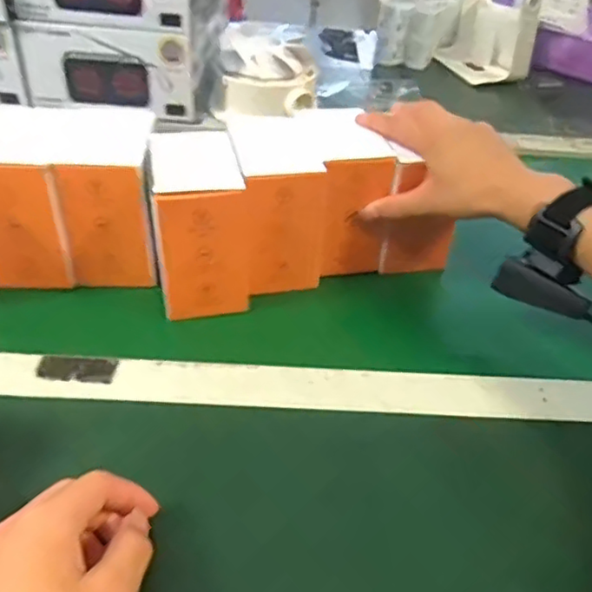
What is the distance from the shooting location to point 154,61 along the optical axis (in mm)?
706

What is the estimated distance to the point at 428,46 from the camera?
0.929 metres

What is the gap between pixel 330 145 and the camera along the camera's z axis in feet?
1.633

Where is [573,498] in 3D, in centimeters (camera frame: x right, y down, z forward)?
(17.3, 12.7, 38.0)

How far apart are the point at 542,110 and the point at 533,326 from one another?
485 mm

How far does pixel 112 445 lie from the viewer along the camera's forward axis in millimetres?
373

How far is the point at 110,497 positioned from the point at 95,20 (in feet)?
1.832

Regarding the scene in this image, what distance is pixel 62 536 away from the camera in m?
0.270

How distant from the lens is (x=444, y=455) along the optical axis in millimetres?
395

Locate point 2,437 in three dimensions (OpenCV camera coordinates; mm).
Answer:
(-169, 82, 359)

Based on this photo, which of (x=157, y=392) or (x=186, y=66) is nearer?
(x=157, y=392)

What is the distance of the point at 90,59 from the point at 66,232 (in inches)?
12.64

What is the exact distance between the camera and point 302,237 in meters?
0.490

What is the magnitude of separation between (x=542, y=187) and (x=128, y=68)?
486 millimetres

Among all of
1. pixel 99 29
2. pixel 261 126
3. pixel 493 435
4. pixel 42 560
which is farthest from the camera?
pixel 99 29

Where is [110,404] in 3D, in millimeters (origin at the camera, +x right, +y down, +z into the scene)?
(-118, 70, 397)

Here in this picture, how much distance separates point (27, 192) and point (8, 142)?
0.133 ft

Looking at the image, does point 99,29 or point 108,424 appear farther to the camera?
point 99,29

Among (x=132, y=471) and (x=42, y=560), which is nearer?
(x=42, y=560)

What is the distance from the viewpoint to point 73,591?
26.0 cm

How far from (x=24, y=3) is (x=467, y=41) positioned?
62.7 centimetres

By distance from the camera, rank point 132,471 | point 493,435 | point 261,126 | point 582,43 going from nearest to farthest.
point 132,471, point 493,435, point 261,126, point 582,43

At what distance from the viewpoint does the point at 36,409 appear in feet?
1.246
